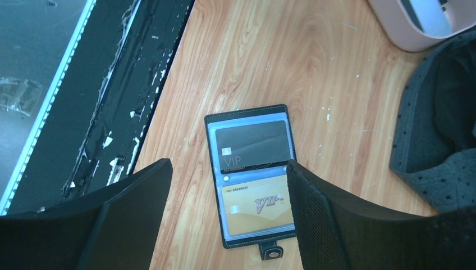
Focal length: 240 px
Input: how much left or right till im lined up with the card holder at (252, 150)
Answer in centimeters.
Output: 2.5 to the right
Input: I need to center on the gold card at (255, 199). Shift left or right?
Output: right
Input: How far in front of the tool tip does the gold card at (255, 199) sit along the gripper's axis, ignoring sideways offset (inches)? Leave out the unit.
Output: 1.6
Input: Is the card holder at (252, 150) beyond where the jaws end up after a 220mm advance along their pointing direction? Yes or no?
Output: No.
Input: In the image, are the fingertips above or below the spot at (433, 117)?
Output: Below.
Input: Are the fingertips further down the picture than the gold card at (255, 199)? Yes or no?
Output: No.
